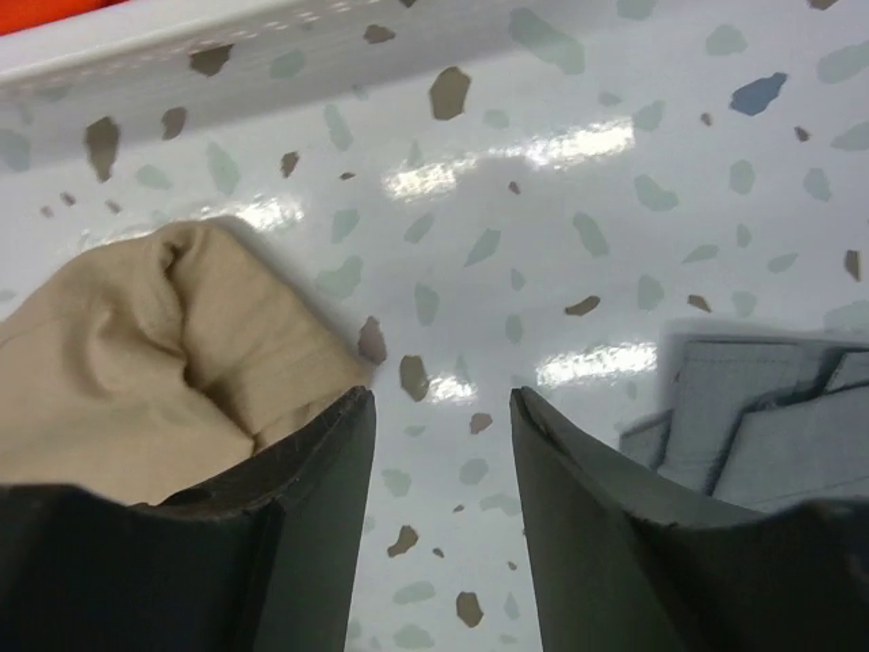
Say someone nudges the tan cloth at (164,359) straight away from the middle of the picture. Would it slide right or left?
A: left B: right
A: left
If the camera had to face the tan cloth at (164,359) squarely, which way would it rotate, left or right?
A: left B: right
A: left
